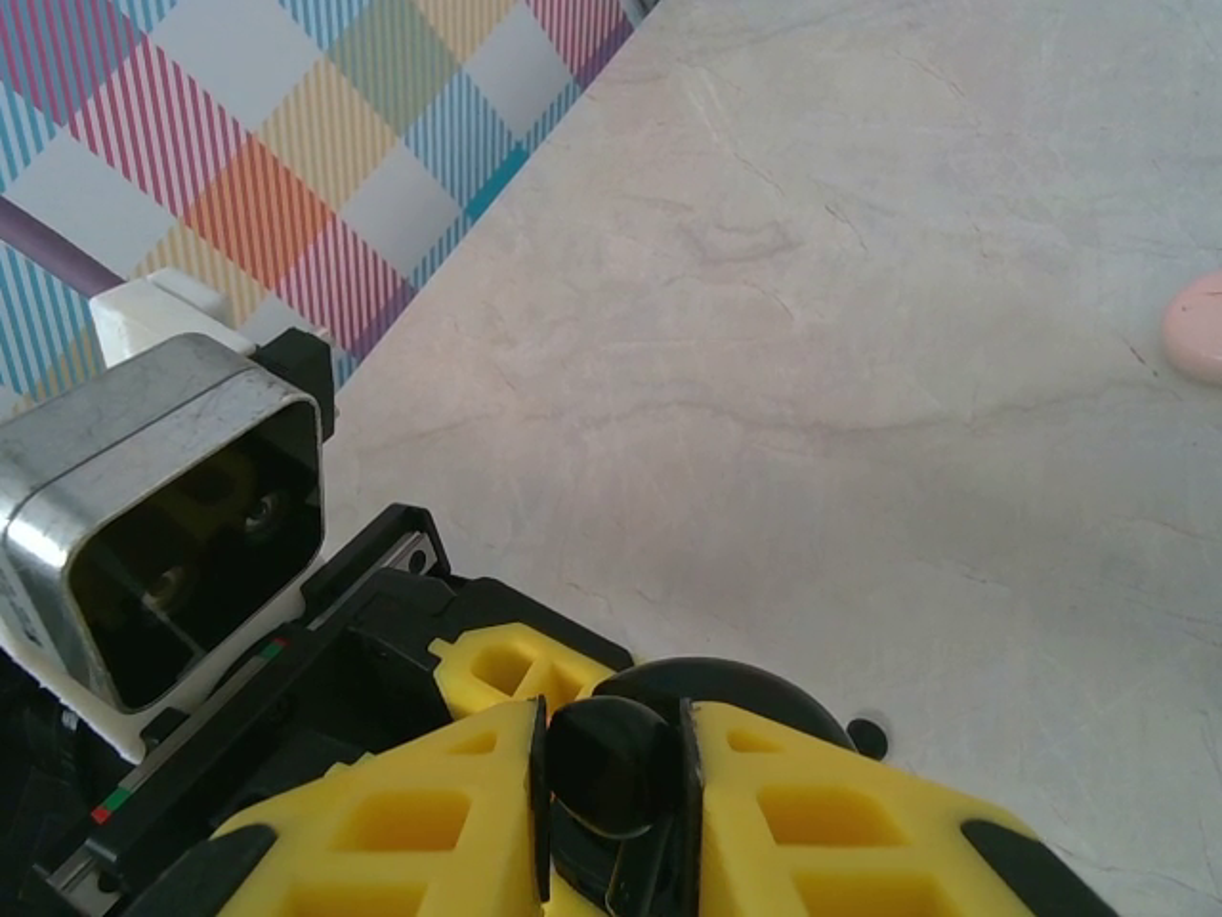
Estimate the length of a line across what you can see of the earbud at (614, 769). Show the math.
Physical span ≈ 1.7 cm
Edges: (614, 696), (614, 841)
Span in the image = 841 − 696 = 145 px
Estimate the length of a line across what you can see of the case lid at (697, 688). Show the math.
Physical span ≈ 3.4 cm
Edges: (613, 675), (827, 710)
Span in the image = √((827 − 613)² + (710 − 675)²) = 217 px
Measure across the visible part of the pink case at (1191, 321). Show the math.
Physical span ≈ 3.7 cm
Edges: (1191, 283), (1191, 377)
Span in the image = 377 − 283 = 94 px
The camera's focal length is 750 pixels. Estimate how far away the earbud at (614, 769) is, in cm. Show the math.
Depth = focal length × physical span ÷ span in the image = 750 × 1.7 ÷ 145 = 8.8 cm
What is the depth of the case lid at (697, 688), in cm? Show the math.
Depth = focal length × physical span ÷ span in the image = 750 × 3.4 ÷ 217 = 11.8 cm
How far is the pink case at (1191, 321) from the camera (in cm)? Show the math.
Depth = focal length × physical span ÷ span in the image = 750 × 3.7 ÷ 94 = 29.5 cm
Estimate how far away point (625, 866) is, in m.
0.096
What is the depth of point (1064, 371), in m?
0.319
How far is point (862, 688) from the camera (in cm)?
29.9
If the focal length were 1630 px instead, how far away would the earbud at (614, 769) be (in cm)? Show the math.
Depth = focal length × physical span ÷ span in the image = 1630 × 1.7 ÷ 145 = 19.1 cm
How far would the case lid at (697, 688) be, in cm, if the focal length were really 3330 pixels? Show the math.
Depth = focal length × physical span ÷ span in the image = 3330 × 3.4 ÷ 217 = 52.2 cm
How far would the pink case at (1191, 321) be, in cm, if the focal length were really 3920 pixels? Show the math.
Depth = focal length × physical span ÷ span in the image = 3920 × 3.7 ÷ 94 = 154.3 cm
